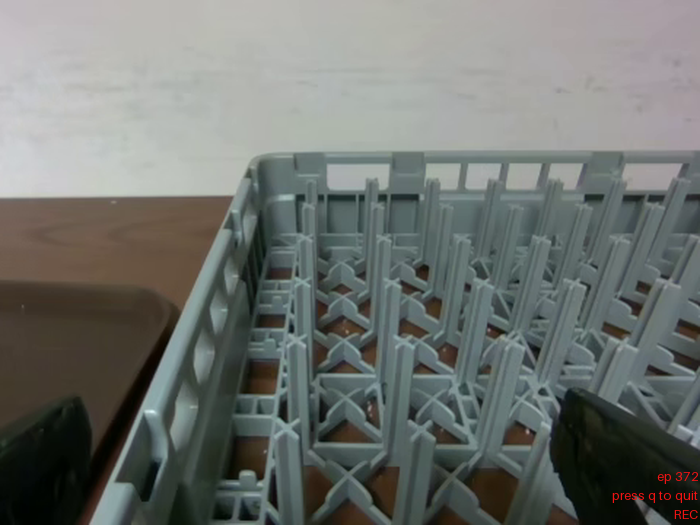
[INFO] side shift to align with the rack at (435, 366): Right by 8.4 cm
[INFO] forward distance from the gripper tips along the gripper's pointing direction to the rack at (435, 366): 19.9 cm
